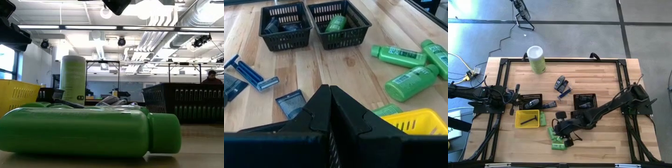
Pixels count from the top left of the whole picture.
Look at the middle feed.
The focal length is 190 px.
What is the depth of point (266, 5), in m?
0.664
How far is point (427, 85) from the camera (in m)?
0.300
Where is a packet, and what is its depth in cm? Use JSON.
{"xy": [290, 103], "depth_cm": 29.4}
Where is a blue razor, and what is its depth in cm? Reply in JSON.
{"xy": [250, 71], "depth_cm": 36.6}
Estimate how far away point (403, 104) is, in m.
0.291
